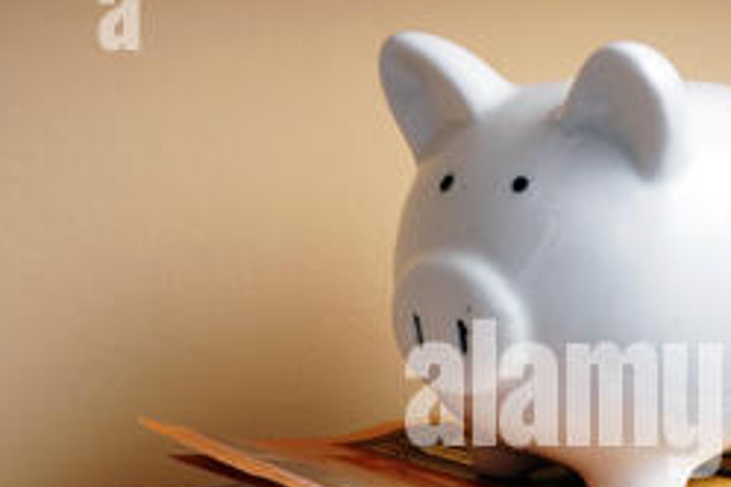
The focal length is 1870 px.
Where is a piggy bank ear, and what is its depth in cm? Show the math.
Location: (632, 104)
Endpoints: (591, 57), (679, 159)
Span in the image = √((679 − 591)² + (159 − 57)²) = 135 px
Real span ≈ 3.0 cm
Depth = focal length × real span ÷ span in the image = 1870 × 3.0 ÷ 135 = 41.6 cm
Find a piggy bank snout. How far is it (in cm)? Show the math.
Location: (456, 306)
Endpoints: (394, 294), (526, 321)
Span in the image = √((526 − 394)² + (321 − 294)²) = 135 px
Real span ≈ 3.1 cm
Depth = focal length × real span ÷ span in the image = 1870 × 3.1 ÷ 135 = 42.9 cm
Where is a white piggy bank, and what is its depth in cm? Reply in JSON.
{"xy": [617, 256], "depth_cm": 41.5}
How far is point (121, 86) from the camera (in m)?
0.504
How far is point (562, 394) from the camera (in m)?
0.427
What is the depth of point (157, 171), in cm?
51.5
